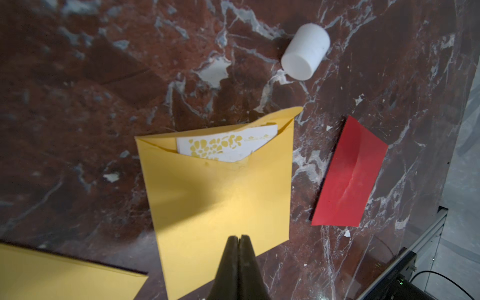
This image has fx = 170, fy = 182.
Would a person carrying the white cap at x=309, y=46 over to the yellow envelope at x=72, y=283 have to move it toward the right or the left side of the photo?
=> left
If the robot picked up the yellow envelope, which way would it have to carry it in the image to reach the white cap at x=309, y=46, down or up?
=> up
